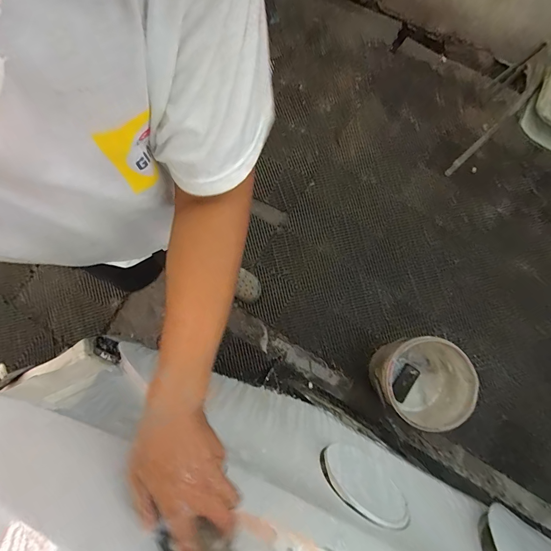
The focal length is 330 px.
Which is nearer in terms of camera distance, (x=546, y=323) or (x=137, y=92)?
(x=137, y=92)

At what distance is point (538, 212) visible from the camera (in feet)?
5.03

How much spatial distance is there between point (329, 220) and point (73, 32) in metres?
1.40

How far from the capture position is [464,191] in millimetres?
1513

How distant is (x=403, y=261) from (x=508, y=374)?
0.63m

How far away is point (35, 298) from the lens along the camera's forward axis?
143.7 cm

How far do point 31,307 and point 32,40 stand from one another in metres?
1.58

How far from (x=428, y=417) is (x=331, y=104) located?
1.42 meters

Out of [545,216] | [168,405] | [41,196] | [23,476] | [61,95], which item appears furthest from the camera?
[545,216]

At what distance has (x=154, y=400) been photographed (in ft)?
1.15

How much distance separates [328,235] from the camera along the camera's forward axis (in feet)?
4.95

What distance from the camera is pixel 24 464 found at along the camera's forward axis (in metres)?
0.40

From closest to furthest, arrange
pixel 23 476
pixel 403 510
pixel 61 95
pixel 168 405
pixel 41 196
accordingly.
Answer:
pixel 61 95 → pixel 41 196 → pixel 168 405 → pixel 23 476 → pixel 403 510

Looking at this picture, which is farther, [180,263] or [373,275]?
[373,275]

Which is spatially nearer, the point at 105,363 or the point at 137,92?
the point at 137,92

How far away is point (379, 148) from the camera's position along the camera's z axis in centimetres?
155.0

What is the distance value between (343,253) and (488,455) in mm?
1010

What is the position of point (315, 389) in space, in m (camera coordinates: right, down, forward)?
(0.167, 0.473, 1.387)

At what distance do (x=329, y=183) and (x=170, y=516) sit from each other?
143.2cm

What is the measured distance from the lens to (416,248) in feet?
4.91

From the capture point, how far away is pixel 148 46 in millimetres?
195

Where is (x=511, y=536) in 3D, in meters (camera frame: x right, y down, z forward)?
(0.412, 0.457, 0.586)

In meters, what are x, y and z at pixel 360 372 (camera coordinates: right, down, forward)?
(0.361, 0.413, 1.420)
